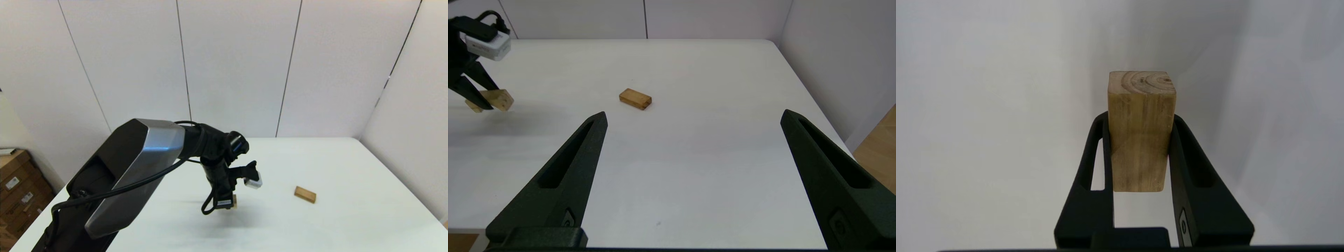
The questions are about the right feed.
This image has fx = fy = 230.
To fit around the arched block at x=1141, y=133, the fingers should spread 1.1 inches.
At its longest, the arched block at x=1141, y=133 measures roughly 2.4 inches.
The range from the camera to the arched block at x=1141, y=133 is 4.0 inches.
